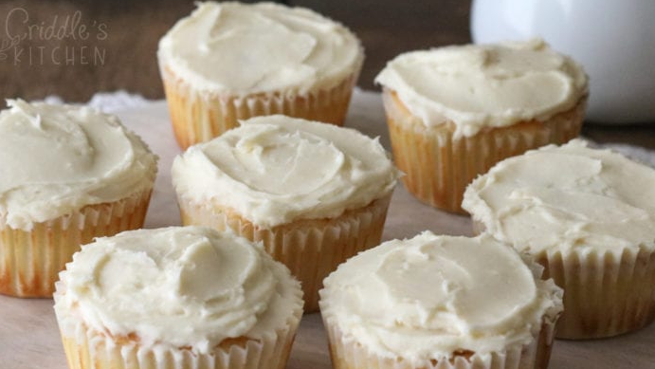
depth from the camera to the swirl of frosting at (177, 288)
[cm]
54.6 cm
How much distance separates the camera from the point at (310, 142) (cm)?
63.6 cm
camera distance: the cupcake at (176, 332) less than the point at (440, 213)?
yep
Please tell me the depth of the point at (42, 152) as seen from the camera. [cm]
62.1 cm
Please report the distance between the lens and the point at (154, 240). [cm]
57.3 cm
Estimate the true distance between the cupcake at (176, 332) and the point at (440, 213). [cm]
16.9 cm
